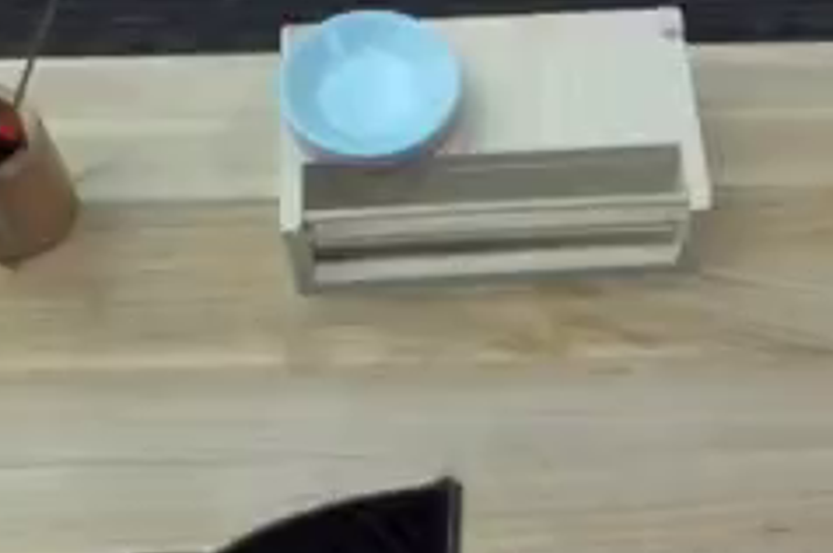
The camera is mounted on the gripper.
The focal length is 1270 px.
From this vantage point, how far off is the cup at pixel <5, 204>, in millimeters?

Somewhere near 565 mm.

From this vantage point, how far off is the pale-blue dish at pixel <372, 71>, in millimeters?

Somewhere near 562 mm.

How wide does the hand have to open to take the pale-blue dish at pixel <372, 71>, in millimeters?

78 mm

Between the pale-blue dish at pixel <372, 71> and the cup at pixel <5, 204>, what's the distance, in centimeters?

17.3 cm or so.

